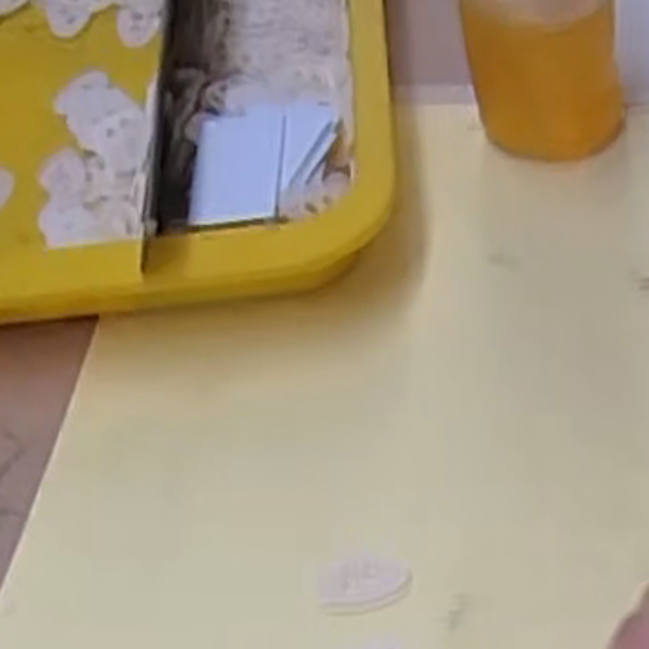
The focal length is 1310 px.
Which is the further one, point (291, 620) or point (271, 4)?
point (271, 4)

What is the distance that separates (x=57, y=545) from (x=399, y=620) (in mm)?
105

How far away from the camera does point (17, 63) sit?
532 mm

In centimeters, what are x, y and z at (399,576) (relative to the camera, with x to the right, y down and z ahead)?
(2.1, 7.1, 36.6)

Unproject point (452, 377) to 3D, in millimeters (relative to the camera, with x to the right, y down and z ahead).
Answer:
(40, 17, 403)

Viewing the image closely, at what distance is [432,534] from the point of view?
0.371 metres

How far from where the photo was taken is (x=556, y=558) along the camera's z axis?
361 mm

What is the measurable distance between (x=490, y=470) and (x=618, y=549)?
0.044 meters

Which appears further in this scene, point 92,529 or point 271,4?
point 271,4

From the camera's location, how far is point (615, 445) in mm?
379

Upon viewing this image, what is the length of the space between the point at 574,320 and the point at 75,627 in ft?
0.578

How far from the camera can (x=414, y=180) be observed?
45.4 centimetres

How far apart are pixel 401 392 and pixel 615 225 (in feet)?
0.325

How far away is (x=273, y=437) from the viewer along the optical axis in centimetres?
39.6

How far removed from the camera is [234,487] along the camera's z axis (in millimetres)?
388

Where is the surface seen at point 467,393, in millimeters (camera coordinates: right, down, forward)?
(44, 21, 398)

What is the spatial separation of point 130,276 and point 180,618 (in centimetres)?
10.4

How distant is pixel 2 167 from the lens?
19.65 inches

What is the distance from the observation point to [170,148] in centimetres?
45.1

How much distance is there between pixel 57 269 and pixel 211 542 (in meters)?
0.098
